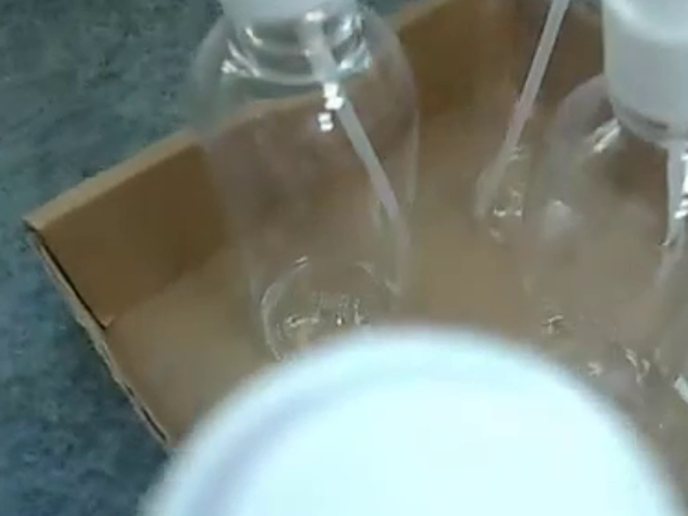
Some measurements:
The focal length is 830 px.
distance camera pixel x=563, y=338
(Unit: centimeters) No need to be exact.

Its depth is about 21 cm.

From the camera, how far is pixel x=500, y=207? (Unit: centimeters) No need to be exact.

Around 23 cm.

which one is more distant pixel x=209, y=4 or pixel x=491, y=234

Pixel x=209, y=4.

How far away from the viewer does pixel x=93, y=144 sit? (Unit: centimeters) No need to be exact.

26 cm.

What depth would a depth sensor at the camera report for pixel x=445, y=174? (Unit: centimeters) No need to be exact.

Close to 24 cm.

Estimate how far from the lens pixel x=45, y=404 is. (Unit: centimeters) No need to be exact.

Its depth is about 22 cm.

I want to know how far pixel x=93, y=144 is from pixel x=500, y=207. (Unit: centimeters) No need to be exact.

Roughly 12 cm.

